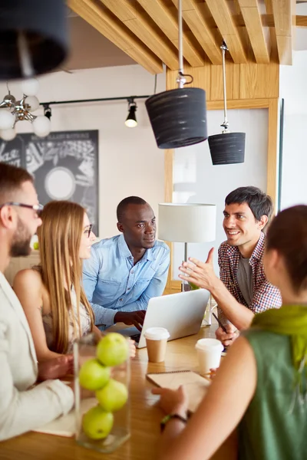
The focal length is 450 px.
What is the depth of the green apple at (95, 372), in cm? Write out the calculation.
Endpoints: (94, 358), (94, 391)
Real size ≈ 7.8 cm
Size in pixels = 391 - 358 = 33 px
Depth = focal length * real size / size in pixels = 450 * 7.8 / 33 = 106.4 cm
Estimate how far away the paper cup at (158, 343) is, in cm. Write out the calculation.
Endpoints: (156, 327), (156, 363)
Real size ≈ 13.4 cm
Size in pixels = 363 - 327 = 36 px
Depth = focal length * real size / size in pixels = 450 * 13.4 / 36 = 167.5 cm
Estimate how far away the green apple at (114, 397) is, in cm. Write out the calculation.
Endpoints: (100, 406), (125, 385)
Real size ≈ 7.8 cm
Size in pixels = sqrt((125 - 100)^2 + (406 - 385)^2) = 33 px
Depth = focal length * real size / size in pixels = 450 * 7.8 / 33 = 106.4 cm
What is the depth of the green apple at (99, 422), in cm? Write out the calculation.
Endpoints: (97, 405), (97, 440)
Real size ≈ 8.5 cm
Size in pixels = 440 - 405 = 35 px
Depth = focal length * real size / size in pixels = 450 * 8.5 / 35 = 109.3 cm
